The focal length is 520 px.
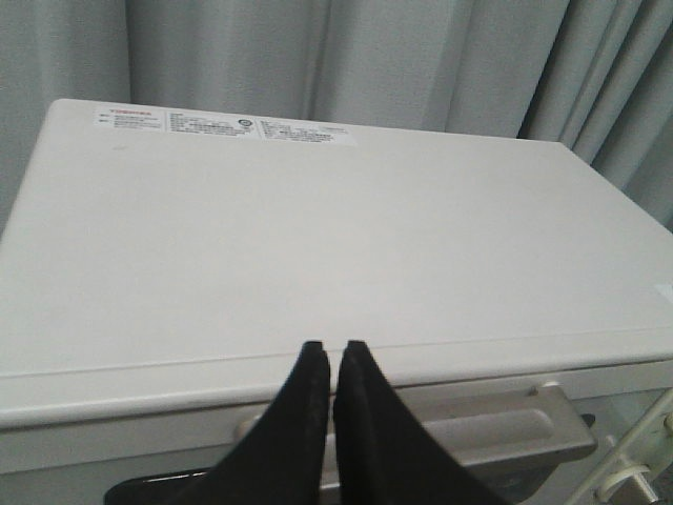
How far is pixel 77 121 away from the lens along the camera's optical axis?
26.8 centimetres

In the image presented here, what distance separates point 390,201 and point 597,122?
0.417 meters

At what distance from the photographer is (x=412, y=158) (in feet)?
1.074

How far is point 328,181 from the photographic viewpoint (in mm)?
278

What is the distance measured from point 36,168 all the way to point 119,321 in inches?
4.03

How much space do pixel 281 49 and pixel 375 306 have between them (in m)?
0.281

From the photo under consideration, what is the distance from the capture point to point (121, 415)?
0.494 ft

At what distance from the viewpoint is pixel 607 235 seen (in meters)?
0.301

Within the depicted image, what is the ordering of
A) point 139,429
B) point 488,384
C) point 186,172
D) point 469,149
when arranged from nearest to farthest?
point 139,429 → point 488,384 → point 186,172 → point 469,149

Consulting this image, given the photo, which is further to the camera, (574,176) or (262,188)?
(574,176)

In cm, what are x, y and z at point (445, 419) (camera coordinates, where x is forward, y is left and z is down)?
(18.6, -3.9, 6.7)

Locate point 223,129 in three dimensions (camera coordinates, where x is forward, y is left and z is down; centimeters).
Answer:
(29.8, 6.5, -5.8)

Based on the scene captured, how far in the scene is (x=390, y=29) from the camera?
0.412m

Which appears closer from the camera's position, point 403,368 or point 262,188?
point 403,368

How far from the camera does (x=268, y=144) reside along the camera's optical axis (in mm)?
295

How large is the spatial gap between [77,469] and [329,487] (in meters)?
0.080

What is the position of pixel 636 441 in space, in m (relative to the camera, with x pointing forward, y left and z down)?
(0.274, -0.157, 0.110)

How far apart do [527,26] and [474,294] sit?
0.357 meters

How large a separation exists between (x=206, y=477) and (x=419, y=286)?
16.4cm

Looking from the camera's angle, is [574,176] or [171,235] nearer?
[171,235]

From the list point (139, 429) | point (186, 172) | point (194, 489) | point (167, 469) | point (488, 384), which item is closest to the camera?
point (194, 489)

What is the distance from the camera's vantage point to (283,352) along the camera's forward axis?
0.571 ft

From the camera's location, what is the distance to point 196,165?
25.9cm
